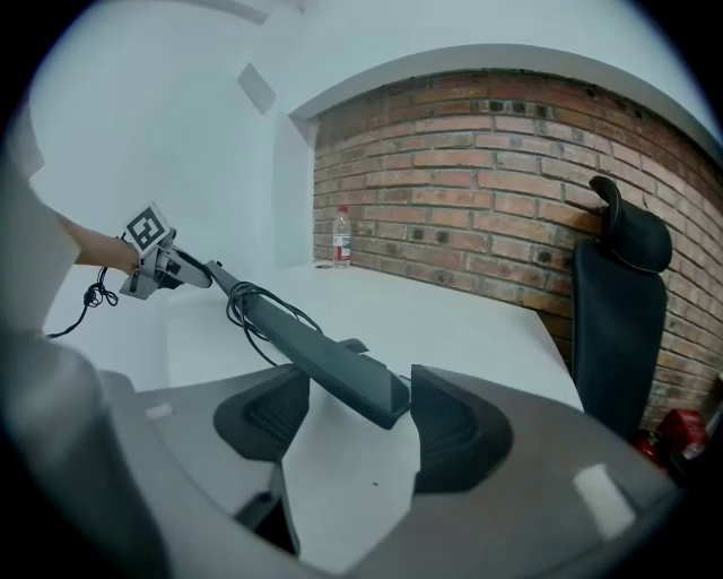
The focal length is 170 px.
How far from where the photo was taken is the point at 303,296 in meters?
0.39

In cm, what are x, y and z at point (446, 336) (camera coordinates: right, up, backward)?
(14.1, -8.6, -26.1)

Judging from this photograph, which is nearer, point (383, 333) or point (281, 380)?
point (281, 380)

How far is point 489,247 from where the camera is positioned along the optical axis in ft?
1.29

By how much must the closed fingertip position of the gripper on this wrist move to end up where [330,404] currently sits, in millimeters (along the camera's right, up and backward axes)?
(-24, -64, -41)

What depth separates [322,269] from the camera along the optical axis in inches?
24.44

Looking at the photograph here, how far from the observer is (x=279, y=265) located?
71.1 centimetres

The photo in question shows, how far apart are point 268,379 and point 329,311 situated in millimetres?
266

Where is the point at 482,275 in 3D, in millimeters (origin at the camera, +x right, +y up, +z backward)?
(336, 26, -419)

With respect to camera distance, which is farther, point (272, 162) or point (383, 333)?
point (272, 162)

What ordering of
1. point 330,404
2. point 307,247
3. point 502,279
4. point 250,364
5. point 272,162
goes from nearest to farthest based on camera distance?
point 330,404
point 250,364
point 502,279
point 272,162
point 307,247

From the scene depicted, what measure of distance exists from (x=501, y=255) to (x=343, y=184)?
0.59 meters

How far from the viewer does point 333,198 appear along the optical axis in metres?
0.66

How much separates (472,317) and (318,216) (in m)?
0.71

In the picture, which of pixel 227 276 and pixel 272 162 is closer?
pixel 227 276

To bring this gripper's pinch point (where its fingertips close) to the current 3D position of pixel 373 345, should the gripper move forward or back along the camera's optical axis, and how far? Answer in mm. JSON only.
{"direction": "forward", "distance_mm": 134}

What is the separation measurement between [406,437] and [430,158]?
611 millimetres

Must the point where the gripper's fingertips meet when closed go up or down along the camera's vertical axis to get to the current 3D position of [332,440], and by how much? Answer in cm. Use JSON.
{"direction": "down", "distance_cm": 7.7}

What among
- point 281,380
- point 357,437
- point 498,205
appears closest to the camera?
point 281,380

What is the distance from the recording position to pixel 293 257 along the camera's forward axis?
2.460 ft

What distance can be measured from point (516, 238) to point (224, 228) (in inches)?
36.66

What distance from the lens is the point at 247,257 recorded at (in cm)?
60.3

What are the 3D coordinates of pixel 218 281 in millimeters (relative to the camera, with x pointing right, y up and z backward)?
(-178, 5, -176)

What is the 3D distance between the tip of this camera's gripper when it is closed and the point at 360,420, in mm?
76

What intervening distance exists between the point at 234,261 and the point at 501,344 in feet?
2.71

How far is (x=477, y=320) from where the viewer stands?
0.31 metres

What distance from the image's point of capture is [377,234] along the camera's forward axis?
58.6 cm
